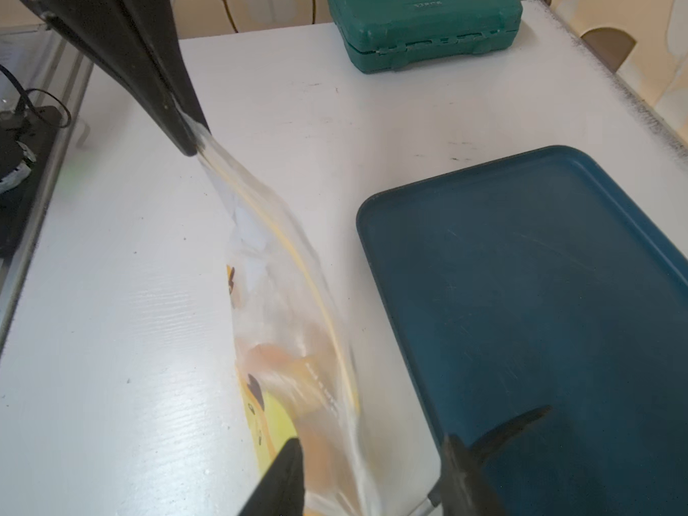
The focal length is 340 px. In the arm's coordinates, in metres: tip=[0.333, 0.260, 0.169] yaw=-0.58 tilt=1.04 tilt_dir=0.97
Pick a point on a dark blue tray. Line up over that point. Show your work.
Dark blue tray: pixel (678, 467)
Going straight down, the gripper lands at: (361, 482)
Gap right in the image ≈ 0.214 m
Gap up in the image ≈ 0.010 m
Image right, in the arm's axes = (cos(yaw), sin(yaw)) = (cos(-0.58), sin(-0.58)) = (0.836, -0.548)
Image up, in the arm's axes = (-sin(yaw), cos(yaw)) = (0.548, 0.836)
Move = gap right × image right + gap up × image up = 0.214 × (0.836, -0.548) + 0.010 × (0.548, 0.836) = (0.184, -0.109) m
Goal = tip + move = (0.333, 0.260) + (0.184, -0.109) = (0.517, 0.151) m
Length of the move = √(0.184² + (-0.109)²) = 0.214 m
Lined up before the move (within 0.02 m)? 0.214 ≥ 0.02, so no
